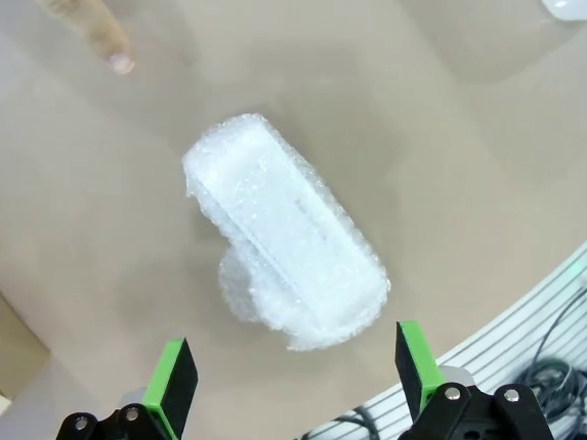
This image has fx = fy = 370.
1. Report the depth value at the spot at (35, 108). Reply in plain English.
The camera is 10.2 in from the spot at (35, 108).
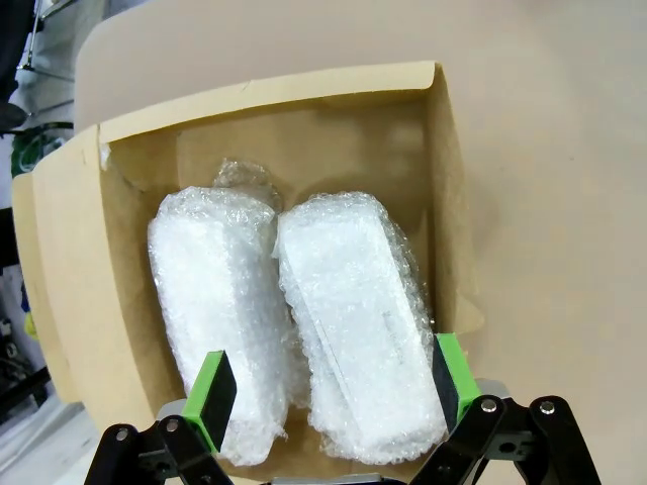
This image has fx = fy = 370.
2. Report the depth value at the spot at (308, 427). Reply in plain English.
The camera is 10.2 in from the spot at (308, 427).
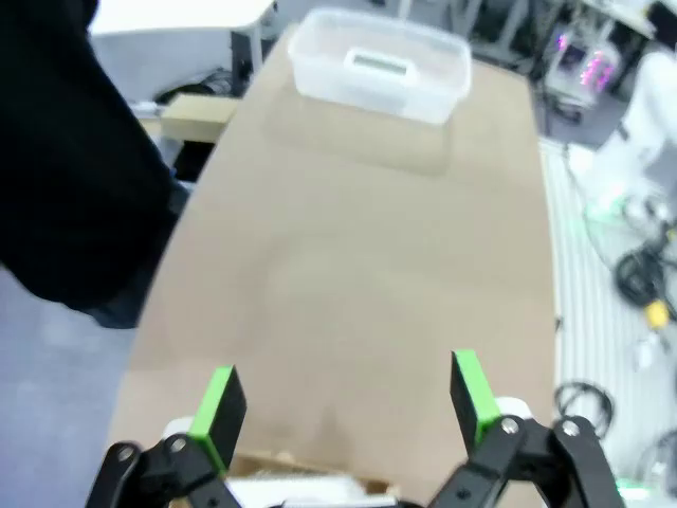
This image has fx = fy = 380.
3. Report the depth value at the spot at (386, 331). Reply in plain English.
The camera is 19.9 in from the spot at (386, 331).
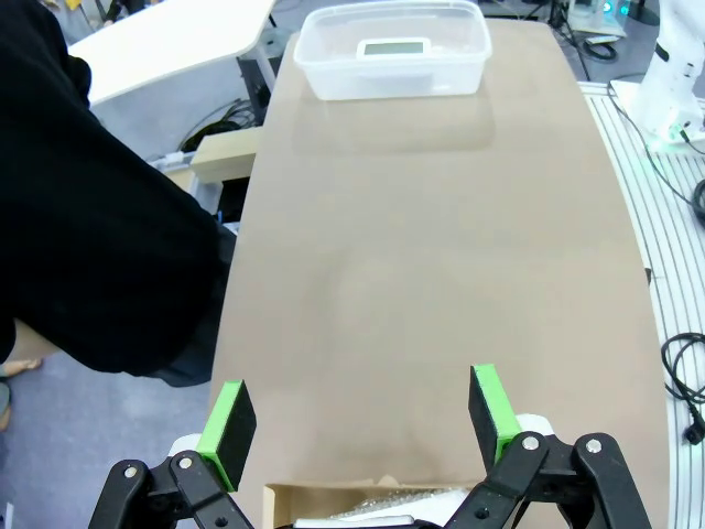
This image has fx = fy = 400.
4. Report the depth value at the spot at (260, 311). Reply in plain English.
The camera is 20.8 in from the spot at (260, 311).
